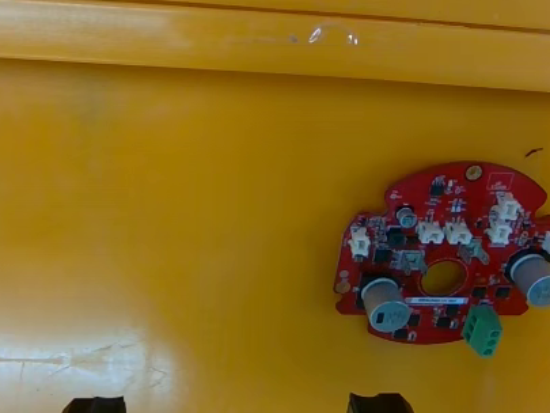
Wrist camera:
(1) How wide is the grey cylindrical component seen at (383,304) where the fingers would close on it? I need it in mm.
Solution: 15 millimetres or so.
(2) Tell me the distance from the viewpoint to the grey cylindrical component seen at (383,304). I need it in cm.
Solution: It's 20.6 centimetres away.
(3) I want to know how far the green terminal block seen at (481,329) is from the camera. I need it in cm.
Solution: Estimated at 22.4 centimetres.
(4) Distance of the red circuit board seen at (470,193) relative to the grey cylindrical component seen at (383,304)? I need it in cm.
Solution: Roughly 5.5 centimetres.
